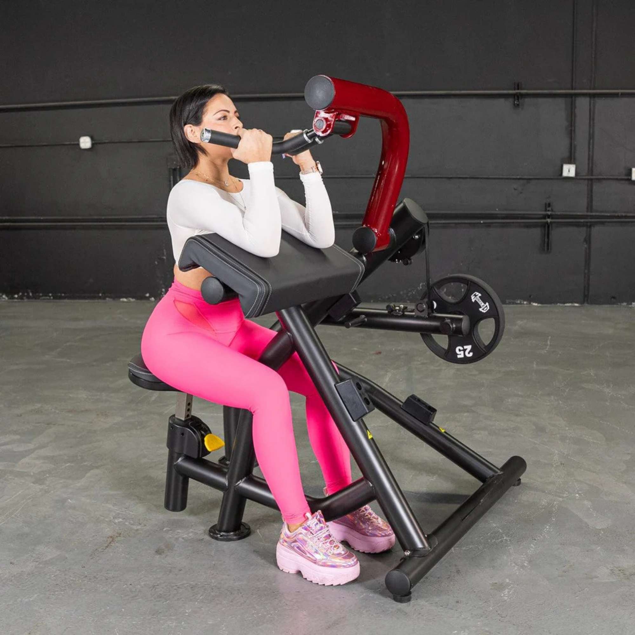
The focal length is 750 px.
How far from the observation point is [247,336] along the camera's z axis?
7.07 ft

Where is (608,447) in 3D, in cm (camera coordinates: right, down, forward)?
(107, 48, 278)

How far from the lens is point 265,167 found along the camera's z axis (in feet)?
5.84

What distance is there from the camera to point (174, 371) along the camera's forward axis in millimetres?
1909

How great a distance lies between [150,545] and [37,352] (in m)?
2.76

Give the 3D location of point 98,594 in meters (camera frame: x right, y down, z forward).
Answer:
(-0.54, 0.68, 1.85)

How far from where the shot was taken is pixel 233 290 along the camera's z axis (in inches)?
69.9

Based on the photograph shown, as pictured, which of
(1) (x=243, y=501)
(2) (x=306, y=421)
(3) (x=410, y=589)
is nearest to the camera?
(3) (x=410, y=589)

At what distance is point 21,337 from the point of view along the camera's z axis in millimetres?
4969

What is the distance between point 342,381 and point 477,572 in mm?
598

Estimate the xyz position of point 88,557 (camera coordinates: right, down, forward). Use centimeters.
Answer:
(-62, 65, 205)

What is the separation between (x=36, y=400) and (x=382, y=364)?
1.77 m

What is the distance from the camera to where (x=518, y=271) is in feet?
19.2

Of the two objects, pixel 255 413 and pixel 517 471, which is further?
pixel 517 471

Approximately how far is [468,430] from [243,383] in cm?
142

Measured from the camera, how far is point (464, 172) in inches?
229

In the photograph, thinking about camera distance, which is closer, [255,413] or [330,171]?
[255,413]

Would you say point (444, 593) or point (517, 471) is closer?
point (444, 593)

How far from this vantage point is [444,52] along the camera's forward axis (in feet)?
18.7

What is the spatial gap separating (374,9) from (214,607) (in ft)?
16.4

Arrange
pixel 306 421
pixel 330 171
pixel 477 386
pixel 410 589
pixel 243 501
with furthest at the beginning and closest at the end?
pixel 330 171 → pixel 477 386 → pixel 306 421 → pixel 243 501 → pixel 410 589

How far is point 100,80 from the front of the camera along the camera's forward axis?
619cm

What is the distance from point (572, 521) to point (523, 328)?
2850 millimetres
